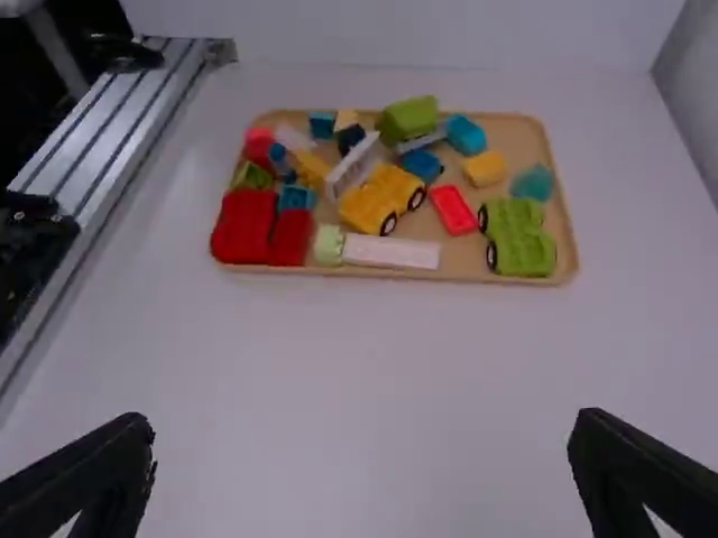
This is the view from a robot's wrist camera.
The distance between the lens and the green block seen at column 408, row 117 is 50.1 centimetres.
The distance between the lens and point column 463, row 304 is 42.1 centimetres.
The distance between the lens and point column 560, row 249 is 45.1 centimetres.
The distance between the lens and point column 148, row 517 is 32.3 centimetres.
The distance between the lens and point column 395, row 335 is 40.4 centimetres.
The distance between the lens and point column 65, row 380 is 38.9 centimetres.
